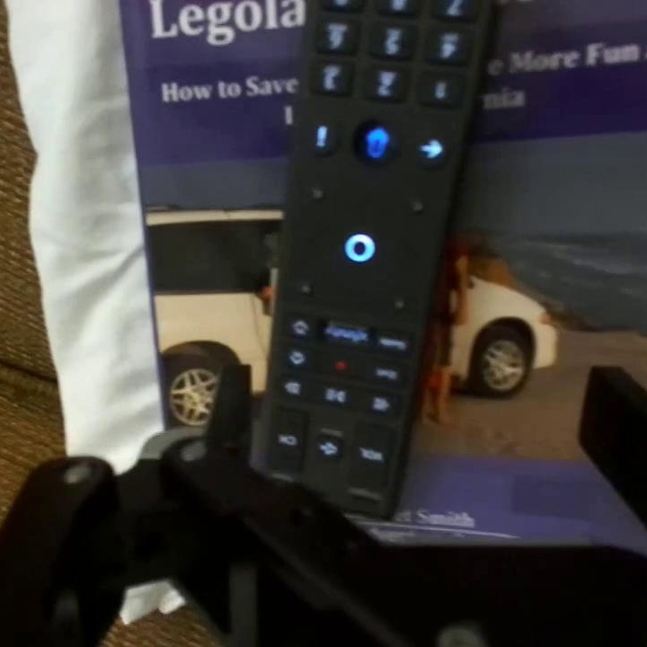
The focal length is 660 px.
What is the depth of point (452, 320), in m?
0.189
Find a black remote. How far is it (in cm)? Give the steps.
Pixel: (372, 208)
Edges: (283, 229), (446, 261)
Apparent size = sqrt((446 - 283)^2 + (261 - 229)^2) = 166 px
True size ≈ 4.5 cm
Depth = focal length * true size / apparent size = 660 * 4.5 / 166 = 17.9 cm
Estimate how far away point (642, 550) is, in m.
0.194
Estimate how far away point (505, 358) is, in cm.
19.0
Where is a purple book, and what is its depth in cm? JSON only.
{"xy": [556, 499], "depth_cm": 19.7}
